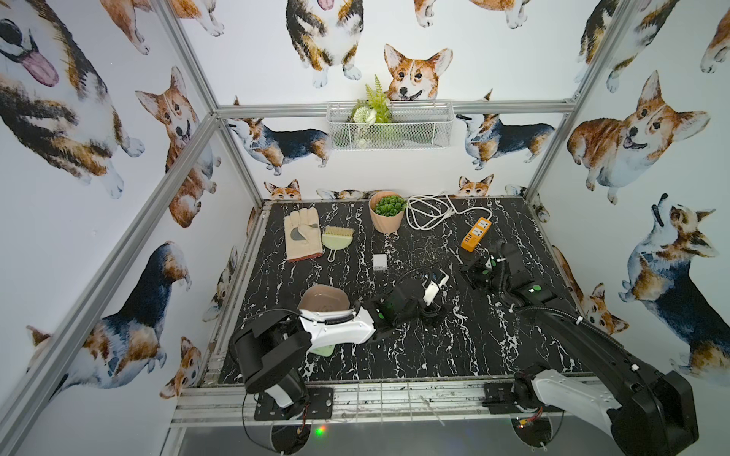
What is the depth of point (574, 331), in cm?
50.6
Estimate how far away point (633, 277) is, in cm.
77.3
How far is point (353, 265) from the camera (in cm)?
103.3
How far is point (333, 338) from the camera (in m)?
0.53
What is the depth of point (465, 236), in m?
1.08
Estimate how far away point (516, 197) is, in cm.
127.2
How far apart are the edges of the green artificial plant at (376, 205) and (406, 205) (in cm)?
11.1
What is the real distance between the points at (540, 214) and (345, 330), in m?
1.04
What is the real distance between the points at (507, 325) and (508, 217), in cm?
46.9
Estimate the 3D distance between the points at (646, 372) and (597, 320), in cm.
56.3
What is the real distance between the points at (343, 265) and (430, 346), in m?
0.40
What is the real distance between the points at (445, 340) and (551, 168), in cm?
78.9
